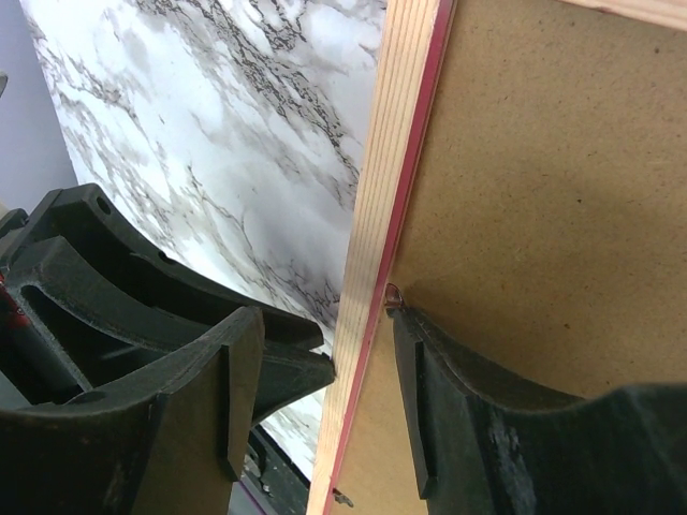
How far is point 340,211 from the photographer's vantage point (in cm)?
17.2

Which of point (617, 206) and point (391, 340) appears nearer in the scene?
point (617, 206)

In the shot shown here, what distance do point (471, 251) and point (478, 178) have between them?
0.072ft

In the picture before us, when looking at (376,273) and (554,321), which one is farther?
(376,273)

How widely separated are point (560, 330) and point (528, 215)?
3.4 centimetres

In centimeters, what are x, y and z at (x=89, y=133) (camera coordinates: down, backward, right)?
(-10.9, -35.9, -22.1)

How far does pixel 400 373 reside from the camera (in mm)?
146

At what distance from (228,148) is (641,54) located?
177mm

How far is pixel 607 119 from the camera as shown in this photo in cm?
8.6

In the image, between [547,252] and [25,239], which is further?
[25,239]

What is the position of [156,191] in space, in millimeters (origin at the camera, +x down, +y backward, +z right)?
(-50, -306, -139)

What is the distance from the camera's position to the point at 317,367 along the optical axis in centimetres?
18.1

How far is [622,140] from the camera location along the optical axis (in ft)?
0.283

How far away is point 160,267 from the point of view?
0.170 meters

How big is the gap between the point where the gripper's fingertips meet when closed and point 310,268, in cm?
6.0

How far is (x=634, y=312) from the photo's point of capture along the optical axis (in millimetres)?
99

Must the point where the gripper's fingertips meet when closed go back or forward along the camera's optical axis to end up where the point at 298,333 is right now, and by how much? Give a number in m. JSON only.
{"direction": "forward", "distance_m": 0.054}

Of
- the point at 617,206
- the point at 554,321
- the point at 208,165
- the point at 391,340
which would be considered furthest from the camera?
the point at 208,165

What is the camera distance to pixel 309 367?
179mm

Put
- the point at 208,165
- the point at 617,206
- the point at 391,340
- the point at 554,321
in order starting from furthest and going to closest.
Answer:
1. the point at 208,165
2. the point at 391,340
3. the point at 554,321
4. the point at 617,206

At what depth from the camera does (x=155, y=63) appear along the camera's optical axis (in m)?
0.228

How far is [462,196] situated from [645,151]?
44mm

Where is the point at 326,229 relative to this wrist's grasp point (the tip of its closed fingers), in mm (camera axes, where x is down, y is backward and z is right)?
(-33, -34, -2)

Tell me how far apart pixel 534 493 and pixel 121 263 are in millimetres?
161

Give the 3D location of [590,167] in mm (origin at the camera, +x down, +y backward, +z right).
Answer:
(-20, -92, 54)

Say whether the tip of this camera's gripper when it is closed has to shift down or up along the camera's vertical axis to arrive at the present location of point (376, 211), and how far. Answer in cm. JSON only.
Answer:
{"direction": "up", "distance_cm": 3.5}

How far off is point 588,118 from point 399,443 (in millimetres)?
162
